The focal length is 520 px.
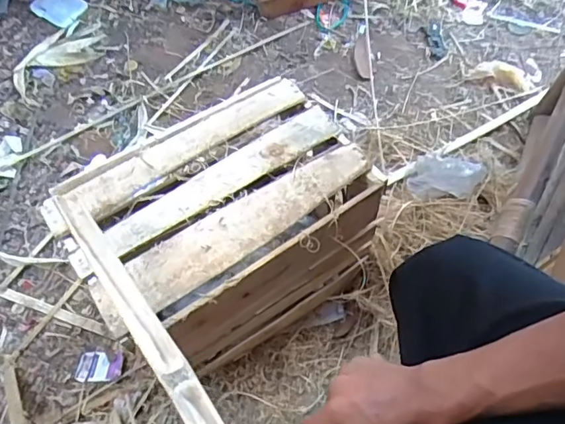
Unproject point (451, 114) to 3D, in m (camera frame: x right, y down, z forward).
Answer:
(0.502, -0.288, 1.558)

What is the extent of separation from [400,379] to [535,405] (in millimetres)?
110

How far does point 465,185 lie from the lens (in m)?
1.263

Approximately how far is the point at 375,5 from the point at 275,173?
113.0cm

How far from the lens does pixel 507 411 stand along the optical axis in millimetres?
416

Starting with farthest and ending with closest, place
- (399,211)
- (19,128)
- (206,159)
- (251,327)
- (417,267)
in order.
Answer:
1. (19,128)
2. (399,211)
3. (251,327)
4. (206,159)
5. (417,267)

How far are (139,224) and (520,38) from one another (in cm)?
146.5

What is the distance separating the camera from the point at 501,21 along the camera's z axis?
1775 mm

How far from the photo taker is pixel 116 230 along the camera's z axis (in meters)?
0.867

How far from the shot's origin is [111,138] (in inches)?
58.65

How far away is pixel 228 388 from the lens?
44.88 inches

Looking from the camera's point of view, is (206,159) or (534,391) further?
(206,159)

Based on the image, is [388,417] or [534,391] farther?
[388,417]

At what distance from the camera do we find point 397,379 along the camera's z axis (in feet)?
1.535

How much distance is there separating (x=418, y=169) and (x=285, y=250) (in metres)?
0.641

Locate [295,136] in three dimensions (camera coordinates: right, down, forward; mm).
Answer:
(24, -142, 981)

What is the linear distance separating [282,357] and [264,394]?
0.091 metres

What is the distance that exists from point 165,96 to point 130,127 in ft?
0.480

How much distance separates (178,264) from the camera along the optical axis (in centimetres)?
84.5

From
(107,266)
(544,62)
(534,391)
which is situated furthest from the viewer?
(544,62)

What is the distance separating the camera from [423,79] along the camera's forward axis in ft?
5.366

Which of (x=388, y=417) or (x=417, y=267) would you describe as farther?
(x=417, y=267)

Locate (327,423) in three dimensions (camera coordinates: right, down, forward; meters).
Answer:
(0.039, 0.180, 0.447)
